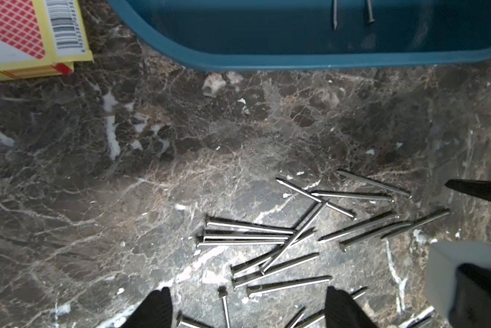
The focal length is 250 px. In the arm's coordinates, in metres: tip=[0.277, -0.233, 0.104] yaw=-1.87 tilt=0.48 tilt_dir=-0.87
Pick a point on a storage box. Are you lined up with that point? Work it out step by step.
Storage box: pixel (246, 19)
Where the gripper would land: (218, 227)
Offset right in the picture ≈ 0.021 m
Offset up in the picture ≈ 0.132 m
Picture right, in the arm's axes = (cos(yaw), sin(yaw)) = (cos(-1.87), sin(-1.87)) = (-0.295, -0.956)
Picture up, in the arm's axes = (-sin(yaw), cos(yaw)) = (0.956, -0.295)
Move = offset right × picture right + offset up × picture up = 0.021 × (-0.295, -0.956) + 0.132 × (0.956, -0.295) = (0.120, -0.059) m
New position = tip + move = (0.277, -0.233) + (0.120, -0.059) = (0.397, -0.292) m
Length of the move = √(0.120² + (-0.059)²) = 0.134 m
Lined up (within 0.02 m)? 0.134 ≥ 0.02, so no
